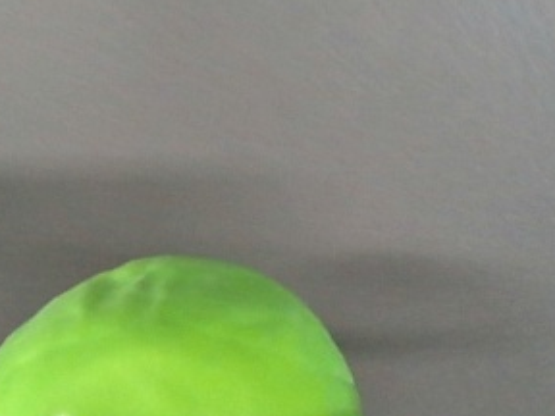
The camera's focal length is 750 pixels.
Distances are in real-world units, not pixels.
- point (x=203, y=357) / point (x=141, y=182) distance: 10.4 cm
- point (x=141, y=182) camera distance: 21.5 cm
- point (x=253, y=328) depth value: 12.7 cm
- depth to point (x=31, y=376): 11.5 cm
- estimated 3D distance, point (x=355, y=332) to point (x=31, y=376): 12.7 cm
